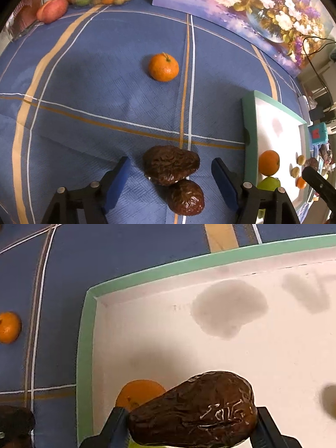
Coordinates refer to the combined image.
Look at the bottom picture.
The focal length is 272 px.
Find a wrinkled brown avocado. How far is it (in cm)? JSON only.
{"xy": [193, 411], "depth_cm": 9.8}
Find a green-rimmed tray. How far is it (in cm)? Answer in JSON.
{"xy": [85, 349], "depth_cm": 20.4}
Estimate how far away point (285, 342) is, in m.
0.19
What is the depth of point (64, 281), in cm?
26.8
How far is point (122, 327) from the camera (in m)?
0.23
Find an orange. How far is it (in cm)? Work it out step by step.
Location: (140, 391)
Endpoints: (115, 404), (156, 382)
Span in the image = √((156 − 115)² + (404 − 382)²) = 47 px
Physical span ≈ 3.2 cm
Distance from the camera = focal length × physical span ÷ span in the image = 272 × 3.2 ÷ 47 = 18.5 cm
